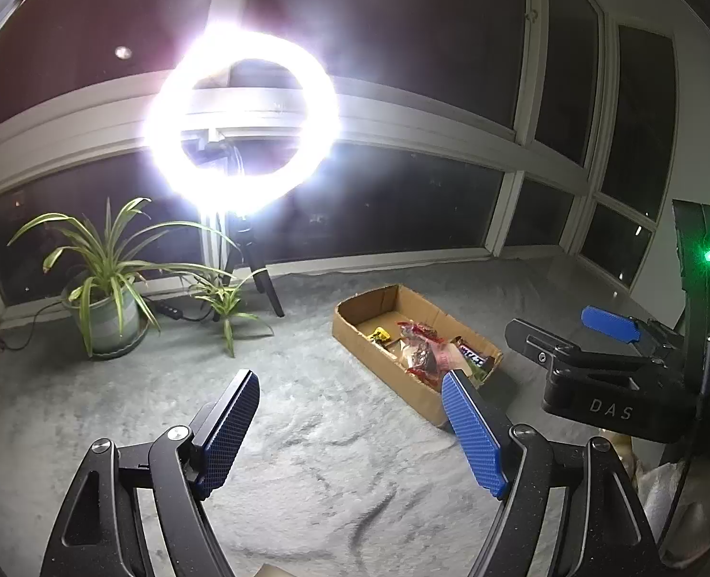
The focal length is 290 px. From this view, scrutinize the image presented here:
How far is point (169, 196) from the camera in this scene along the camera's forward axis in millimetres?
478

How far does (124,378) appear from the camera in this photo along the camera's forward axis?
34.6 cm

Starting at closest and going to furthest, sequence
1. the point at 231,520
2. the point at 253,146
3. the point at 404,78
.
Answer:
the point at 231,520 → the point at 253,146 → the point at 404,78

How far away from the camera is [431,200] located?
0.787 meters

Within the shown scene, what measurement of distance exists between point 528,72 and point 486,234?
62.3cm

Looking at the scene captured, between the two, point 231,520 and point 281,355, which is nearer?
point 231,520

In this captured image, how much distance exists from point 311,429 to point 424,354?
7.34 inches

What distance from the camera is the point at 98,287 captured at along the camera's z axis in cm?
33.3

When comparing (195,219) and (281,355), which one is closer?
(281,355)

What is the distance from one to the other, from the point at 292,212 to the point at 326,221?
0.296ft

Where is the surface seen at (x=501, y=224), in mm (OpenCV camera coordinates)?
(511, -226, 921)

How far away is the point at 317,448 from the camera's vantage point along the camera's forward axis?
1.079 feet

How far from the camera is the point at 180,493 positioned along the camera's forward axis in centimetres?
4.9

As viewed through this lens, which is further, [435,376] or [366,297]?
[366,297]

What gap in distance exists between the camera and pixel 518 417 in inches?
15.53

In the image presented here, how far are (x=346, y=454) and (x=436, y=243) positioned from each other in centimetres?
71.2

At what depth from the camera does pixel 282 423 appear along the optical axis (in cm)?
35.3

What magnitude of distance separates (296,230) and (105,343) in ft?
1.561

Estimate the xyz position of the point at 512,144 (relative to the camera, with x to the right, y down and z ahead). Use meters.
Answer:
(0.477, -0.439, 0.721)

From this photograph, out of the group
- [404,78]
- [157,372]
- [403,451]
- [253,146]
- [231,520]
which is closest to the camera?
[231,520]

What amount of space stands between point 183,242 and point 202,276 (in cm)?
18.4

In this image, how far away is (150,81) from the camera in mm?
309

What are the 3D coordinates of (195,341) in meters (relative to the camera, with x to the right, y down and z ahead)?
(-0.276, 0.091, 0.451)
